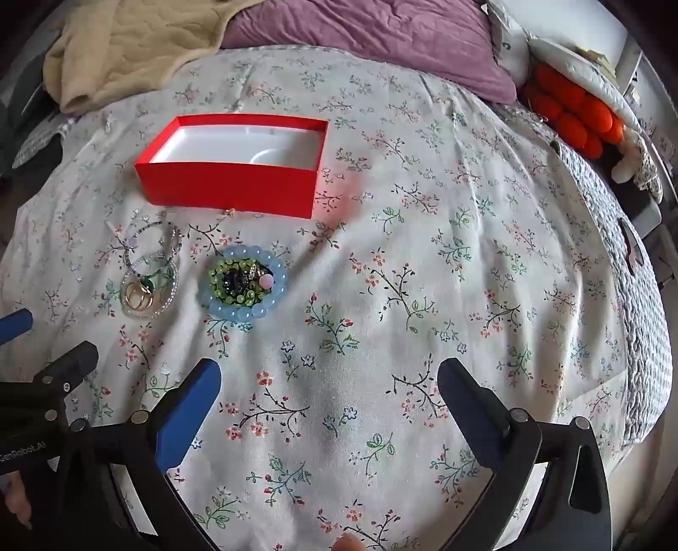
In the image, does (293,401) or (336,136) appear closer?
(293,401)

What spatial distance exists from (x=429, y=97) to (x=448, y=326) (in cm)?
40.4

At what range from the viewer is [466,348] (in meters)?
0.190

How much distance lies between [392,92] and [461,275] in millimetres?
341

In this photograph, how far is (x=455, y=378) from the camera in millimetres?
87

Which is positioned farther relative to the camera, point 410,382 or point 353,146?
point 353,146

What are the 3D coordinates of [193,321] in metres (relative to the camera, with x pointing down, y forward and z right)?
(0.027, 0.180, -0.106)

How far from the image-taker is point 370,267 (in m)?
0.213

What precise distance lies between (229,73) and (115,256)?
1.240 feet

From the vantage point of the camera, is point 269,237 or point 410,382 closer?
point 410,382

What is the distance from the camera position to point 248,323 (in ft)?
0.622

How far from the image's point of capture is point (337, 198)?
0.254 metres

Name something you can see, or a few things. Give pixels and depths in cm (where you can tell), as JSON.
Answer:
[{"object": "bed", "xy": [423, 253], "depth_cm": 22.8}, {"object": "beige blanket", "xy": [126, 46]}, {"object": "open red cardboard box", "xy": [229, 190], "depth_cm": 20.9}]

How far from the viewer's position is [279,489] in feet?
0.442

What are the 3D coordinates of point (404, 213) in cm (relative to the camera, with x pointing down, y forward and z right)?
(-7.2, 24.6, 7.3)

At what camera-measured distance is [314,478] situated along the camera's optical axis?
0.139 m

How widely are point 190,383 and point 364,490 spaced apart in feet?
0.456

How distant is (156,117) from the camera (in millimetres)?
299
